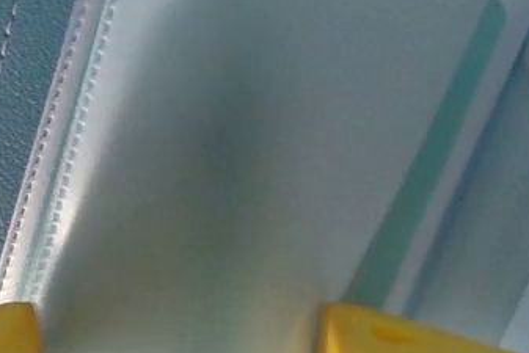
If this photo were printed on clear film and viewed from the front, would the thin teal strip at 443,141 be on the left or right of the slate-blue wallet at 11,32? Right.
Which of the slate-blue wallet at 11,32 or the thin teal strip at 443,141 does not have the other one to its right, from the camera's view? The thin teal strip.
